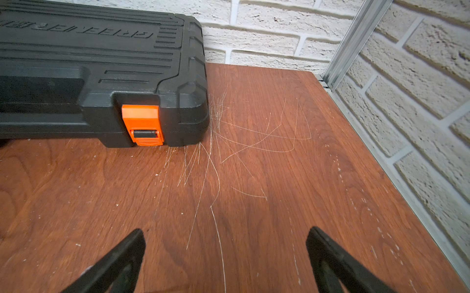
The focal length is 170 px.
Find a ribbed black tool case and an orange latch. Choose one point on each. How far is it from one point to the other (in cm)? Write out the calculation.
Ribbed black tool case: pixel (103, 71), depth ≈ 16.8 cm
Orange latch: pixel (141, 118), depth ≈ 16.6 cm
Gap across the image ≈ 5.9 cm
Depth gap = 16.8 - 16.6 = 0.2 cm
Straight-line distance = √(gap across the image² + depth gap²) = √(5.9² + 0.2²) = 5.9 cm
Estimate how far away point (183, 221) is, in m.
0.16
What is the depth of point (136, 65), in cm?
18.2
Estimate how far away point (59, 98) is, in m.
0.17
